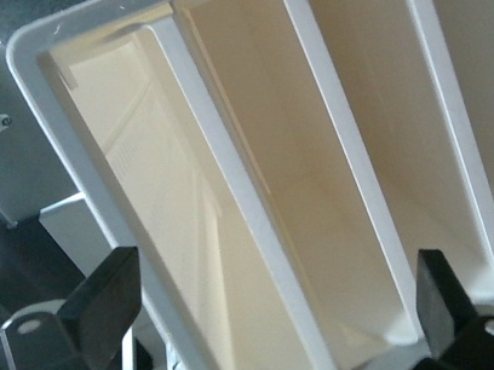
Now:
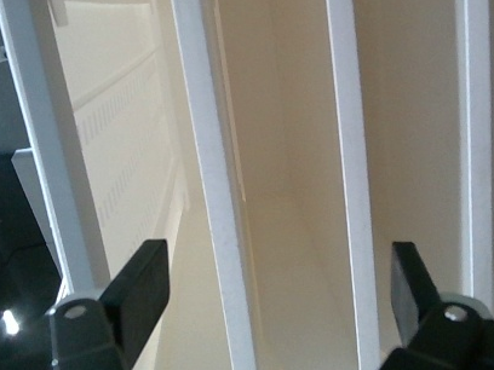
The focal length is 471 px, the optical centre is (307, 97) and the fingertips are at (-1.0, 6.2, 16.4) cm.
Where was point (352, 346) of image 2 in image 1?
[391, 282]
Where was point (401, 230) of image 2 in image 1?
[407, 173]
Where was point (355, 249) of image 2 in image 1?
[370, 203]
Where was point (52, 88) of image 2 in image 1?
[83, 140]
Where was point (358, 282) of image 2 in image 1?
[381, 228]
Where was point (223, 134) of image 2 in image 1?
[233, 139]
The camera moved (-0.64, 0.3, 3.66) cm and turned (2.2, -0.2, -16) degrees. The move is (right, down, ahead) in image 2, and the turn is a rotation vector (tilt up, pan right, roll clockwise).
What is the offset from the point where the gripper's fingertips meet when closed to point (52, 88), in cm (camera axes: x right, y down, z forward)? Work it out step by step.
In image 1: (83, 140)
Lens distortion: small
Without the rotation = (83, 140) rotated by (-2.2, 0.2, 16) degrees = (79, 95)
Disparity in x = 79 - 52 = 27 px
Pixels from centre = 79 - 307 = -228 px
Depth = (focal length × move right - pixels from centre × move ahead) / disparity = (471 × (-0.64) - (-228) × 3.66) / 27 = (-301.44 - (-834.48)) / 27 = 533.04 / 27 = 19.7 cm
Right of the camera ≈ -10.8 cm
Down from the camera ≈ -0.3 cm
Offset = (right, down, depth) - fingertips = (-10.8, -0.3, 19.7) - (-1.0, 6.2, 16.4) = (-9.8, -6.5, 3.3) cm
If I closed now, would that point be between the fingertips? no
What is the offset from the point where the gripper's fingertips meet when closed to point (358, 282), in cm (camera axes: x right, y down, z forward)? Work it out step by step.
In image 1: (381, 228)
Lens distortion: small
Without the rotation = (381, 228) rotated by (-2.2, 0.2, 16) degrees = (342, 263)
Disparity in y = 263 - 282 = -19 px
Pixels from centre = 263 - 97 = 166 px
Depth = (focal length × move down - pixels from centre × move ahead) / disparity = (471 × 0.3 - 166 × 3.66) / (-19) = (141.3 - 607.56) / (-19) = -466.26 / (-19) = 24.5 cm
Right of the camera = (x - centre x) × depth / focal length = (358 - 307) × 24.5 / 471 = 2.7 cm
Down from the camera = (y - centre y) × depth / focal length = (282 - 97) × 24.5 / 471 = 9.6 cm
Offset = (right, down, depth) - fingertips = (2.7, 9.6, 24.5) - (-1.0, 6.2, 16.4) = (3.7, 3.4, 8.1) cm
If I closed now, would that point be between the fingertips? no
